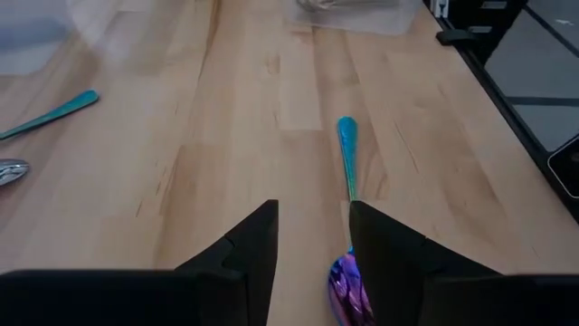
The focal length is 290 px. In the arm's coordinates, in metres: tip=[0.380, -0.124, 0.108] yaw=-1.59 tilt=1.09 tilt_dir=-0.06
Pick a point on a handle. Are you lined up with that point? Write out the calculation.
Handle: pixel (346, 149)
Spot straight below the gripper: (295, 308)
Gap right in the image ≈ 0.047 m
Gap up in the image ≈ 0.135 m
Image right, in the arm's axes = (cos(yaw), sin(yaw)) = (cos(-1.59), sin(-1.59)) = (-0.019, -1.000)
Image up, in the arm's axes = (-sin(yaw), cos(yaw)) = (1.000, -0.019)
Move = gap right × image right + gap up × image up = 0.047 × (-0.019, -1.000) + 0.135 × (1.000, -0.019) = (0.134, -0.050) m
Goal = tip + move = (0.380, -0.124) + (0.134, -0.050) = (0.514, -0.174) m
Distance to move = √(0.134² + (-0.050)²) = 0.143 m
Lined up (within 0.02 m)? 0.143 ≥ 0.02, so no
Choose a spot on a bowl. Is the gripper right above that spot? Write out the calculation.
Bowl: pixel (346, 289)
Spot straight below the gripper: (295, 308)
Gap right in the image ≈ 0.029 m
Gap up in the image ≈ 0.004 m
Image right, in the arm's axes = (cos(yaw), sin(yaw)) = (cos(-1.59), sin(-1.59)) = (-0.019, -1.000)
Image up, in the arm's axes = (-sin(yaw), cos(yaw)) = (1.000, -0.019)
Move = gap right × image right + gap up × image up = 0.029 × (-0.019, -1.000) + 0.004 × (1.000, -0.019) = (0.003, -0.029) m
Goal = tip + move = (0.380, -0.124) + (0.003, -0.029) = (0.383, -0.153) m
Distance to move = √(0.003² + (-0.029)²) = 0.029 m
Lined up (within 0.02 m)? 0.029 ≥ 0.02, so no
